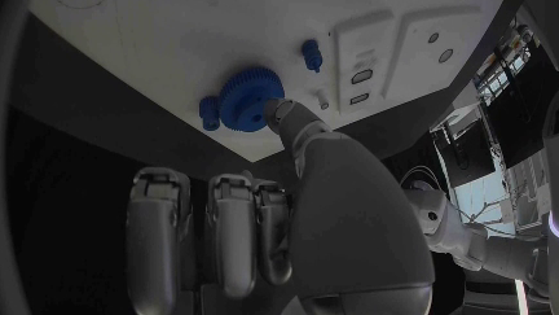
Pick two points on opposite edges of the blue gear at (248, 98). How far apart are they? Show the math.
Actual size ~ 5.6 cm
Edges: (230, 128), (267, 70)
Size in pixels = sqrt((267 - 230)**2 + (128 - 70)**2) = 69 px
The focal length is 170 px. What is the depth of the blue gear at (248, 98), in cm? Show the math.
Depth = focal length * actual size / size in pixels = 170 * 5.6 / 69 = 13.8 cm
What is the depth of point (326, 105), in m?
0.180
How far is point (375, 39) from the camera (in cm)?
12.5
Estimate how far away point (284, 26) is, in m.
0.108
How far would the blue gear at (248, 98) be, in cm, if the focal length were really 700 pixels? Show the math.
Depth = focal length * actual size / size in pixels = 700 * 5.6 / 69 = 56.8 cm
